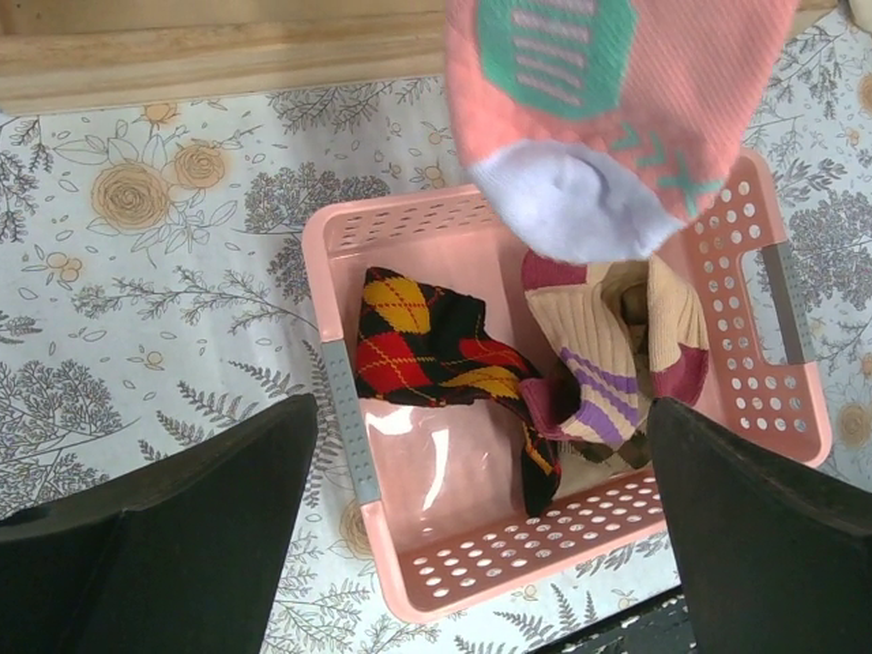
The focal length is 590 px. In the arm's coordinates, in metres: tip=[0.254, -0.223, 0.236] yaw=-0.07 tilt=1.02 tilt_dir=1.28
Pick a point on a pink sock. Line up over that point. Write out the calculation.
Pink sock: pixel (606, 87)
Where the gripper would land: (380, 401)
Error right in the image: about 0.033 m
Error up in the image: about 0.088 m
Image right, in the arm's axes = (cos(yaw), sin(yaw)) = (cos(-0.07), sin(-0.07)) = (0.998, -0.070)
Image up, in the arm's axes = (-sin(yaw), cos(yaw)) = (0.070, 0.998)
Move = error right * image right + error up * image up = 0.033 * (0.998, -0.070) + 0.088 * (0.070, 0.998) = (0.039, 0.086) m
Goal = tip + move = (0.254, -0.223) + (0.039, 0.086) = (0.293, -0.137) m
Distance to move = sqrt(0.039^2 + 0.086^2) = 0.094 m
Lined up already (within 0.02 m)? 0.094 >= 0.02, so no
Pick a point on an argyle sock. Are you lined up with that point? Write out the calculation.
Argyle sock: pixel (431, 361)
Where the gripper would land: (380, 401)
Error right in the image: about 0.032 m
Error up in the image: about 0.022 m
Image right, in the arm's axes = (cos(yaw), sin(yaw)) = (cos(-0.07), sin(-0.07)) = (0.998, -0.070)
Image up, in the arm's axes = (-sin(yaw), cos(yaw)) = (0.070, 0.998)
Move = error right * image right + error up * image up = 0.032 * (0.998, -0.070) + 0.022 * (0.070, 0.998) = (0.033, 0.020) m
Goal = tip + move = (0.254, -0.223) + (0.033, 0.020) = (0.287, -0.203) m
Distance to move = sqrt(0.033^2 + 0.020^2) = 0.039 m
Lined up (within 0.02 m)? 0.039 >= 0.02, so no
